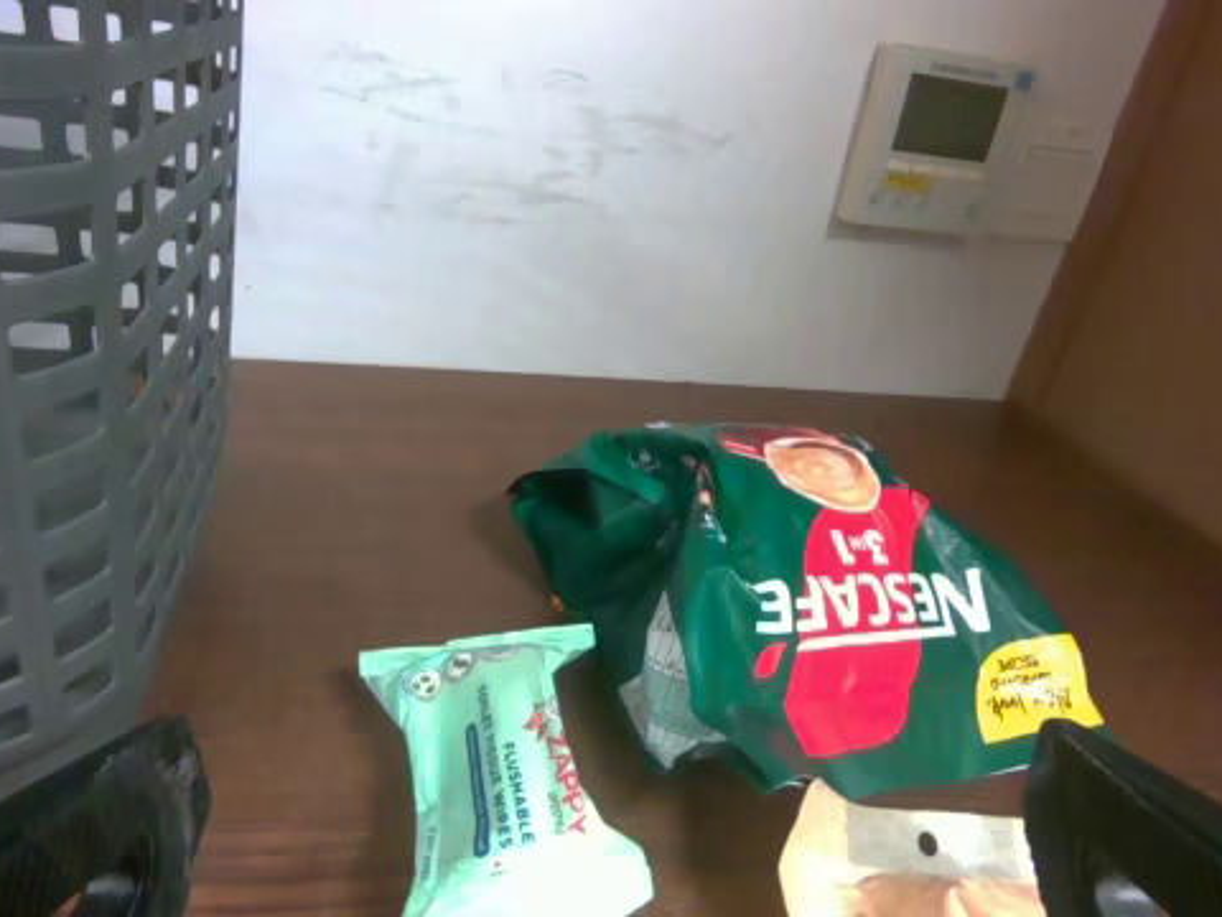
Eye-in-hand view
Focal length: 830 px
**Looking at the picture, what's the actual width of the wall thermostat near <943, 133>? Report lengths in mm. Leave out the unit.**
123

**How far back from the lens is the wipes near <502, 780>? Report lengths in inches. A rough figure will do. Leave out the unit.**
10

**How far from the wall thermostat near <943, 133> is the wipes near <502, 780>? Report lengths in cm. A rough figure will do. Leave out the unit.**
55

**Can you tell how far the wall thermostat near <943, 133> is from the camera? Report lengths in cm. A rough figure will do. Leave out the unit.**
60

